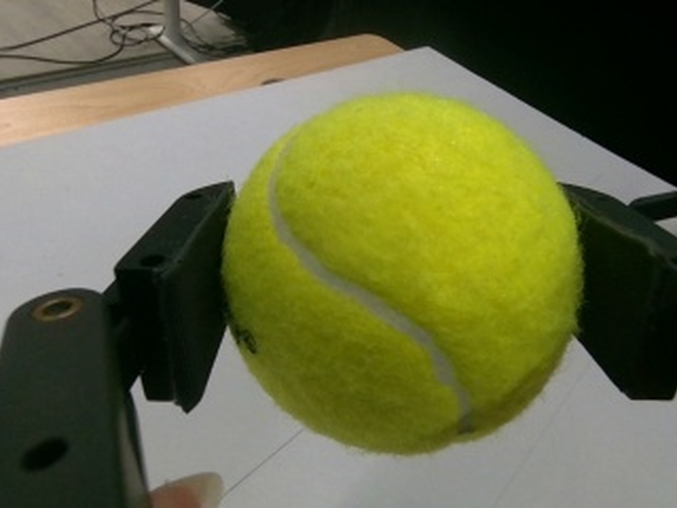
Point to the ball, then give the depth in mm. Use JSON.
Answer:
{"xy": [400, 271], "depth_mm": 54}

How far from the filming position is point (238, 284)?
0.068 m

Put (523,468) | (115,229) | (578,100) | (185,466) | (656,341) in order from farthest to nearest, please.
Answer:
1. (578,100)
2. (115,229)
3. (523,468)
4. (185,466)
5. (656,341)

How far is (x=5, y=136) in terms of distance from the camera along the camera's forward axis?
0.388m

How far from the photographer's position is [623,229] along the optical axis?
0.255ft

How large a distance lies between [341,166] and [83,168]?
1.133 ft

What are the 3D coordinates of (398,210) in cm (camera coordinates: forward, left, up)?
(5.5, -0.7, 0.5)

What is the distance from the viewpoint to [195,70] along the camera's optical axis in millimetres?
523

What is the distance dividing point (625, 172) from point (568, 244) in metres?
0.531

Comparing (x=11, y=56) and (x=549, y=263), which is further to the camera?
(x=11, y=56)

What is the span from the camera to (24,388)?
0.056 m

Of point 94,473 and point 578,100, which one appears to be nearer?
point 94,473

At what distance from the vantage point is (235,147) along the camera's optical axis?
0.396m

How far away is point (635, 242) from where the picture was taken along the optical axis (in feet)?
0.244

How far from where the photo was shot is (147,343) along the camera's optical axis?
7.5 cm

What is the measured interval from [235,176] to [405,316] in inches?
13.10

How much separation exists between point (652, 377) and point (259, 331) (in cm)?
6.6

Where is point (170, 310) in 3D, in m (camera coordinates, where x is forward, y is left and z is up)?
(0.072, 0.026, -0.009)
